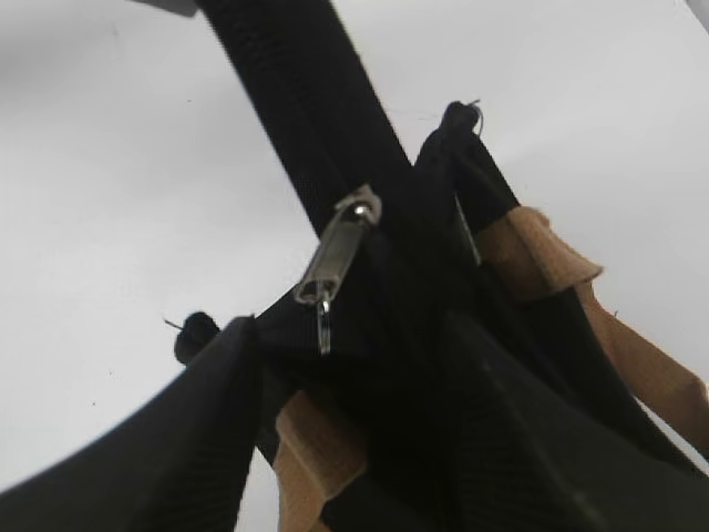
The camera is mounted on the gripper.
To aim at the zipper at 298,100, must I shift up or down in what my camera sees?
up
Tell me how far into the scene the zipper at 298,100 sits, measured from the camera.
3.9 inches
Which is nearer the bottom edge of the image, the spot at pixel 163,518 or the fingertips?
the spot at pixel 163,518
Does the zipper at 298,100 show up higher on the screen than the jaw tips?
yes
